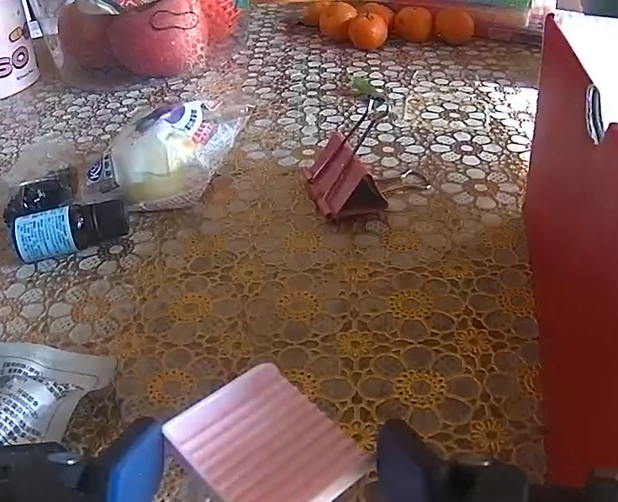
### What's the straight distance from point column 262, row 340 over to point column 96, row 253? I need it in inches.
4.6 inches

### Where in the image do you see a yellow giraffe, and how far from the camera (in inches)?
Not in frame

